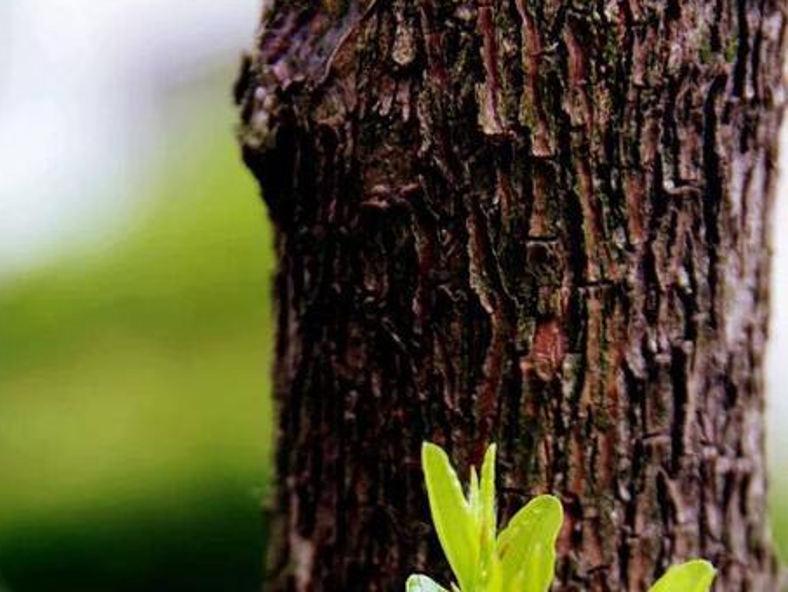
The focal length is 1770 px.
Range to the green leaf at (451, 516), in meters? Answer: 0.31 meters.
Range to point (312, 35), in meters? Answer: 0.38 meters.
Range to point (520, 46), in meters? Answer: 0.37 meters.
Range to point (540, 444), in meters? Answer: 0.38 meters.
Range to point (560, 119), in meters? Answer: 0.37 meters.
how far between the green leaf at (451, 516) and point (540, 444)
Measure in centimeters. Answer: Estimated: 8 centimeters.
